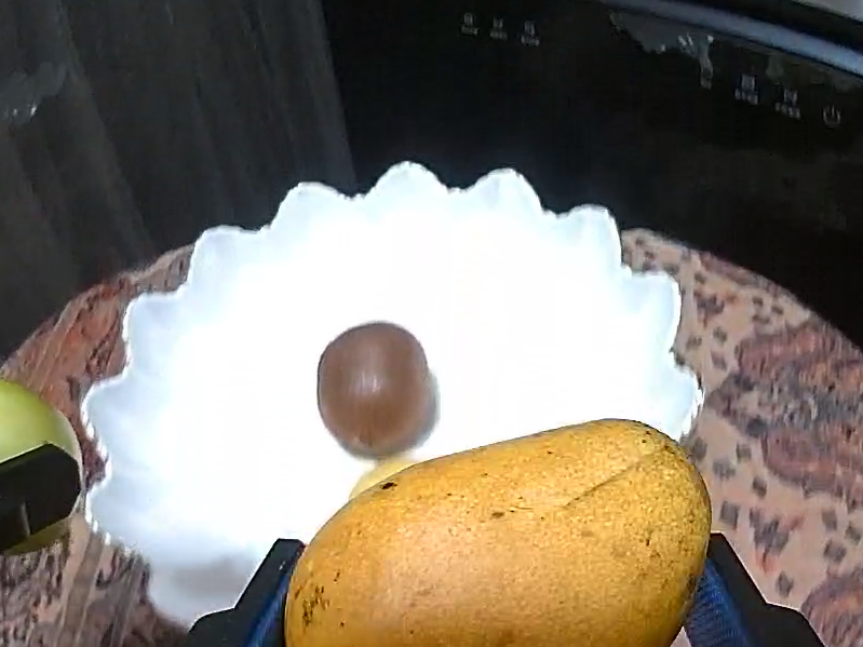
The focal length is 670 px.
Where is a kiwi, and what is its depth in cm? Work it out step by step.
Position in the image: (374, 387)
Endpoints: (357, 325), (390, 454)
Size in the image = √((390 - 357)² + (454 - 325)²) = 133 px
Actual size ≈ 6.3 cm
Depth = focal length · actual size / size in the image = 670 · 6.3 / 133 = 31.7 cm
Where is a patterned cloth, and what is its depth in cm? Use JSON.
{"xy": [792, 381], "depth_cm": 34.6}
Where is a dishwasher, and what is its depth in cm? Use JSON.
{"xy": [704, 80], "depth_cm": 38.2}
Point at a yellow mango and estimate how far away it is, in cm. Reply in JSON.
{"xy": [499, 580], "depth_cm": 8.9}
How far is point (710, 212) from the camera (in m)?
0.450
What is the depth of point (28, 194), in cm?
42.8
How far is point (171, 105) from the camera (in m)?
0.506
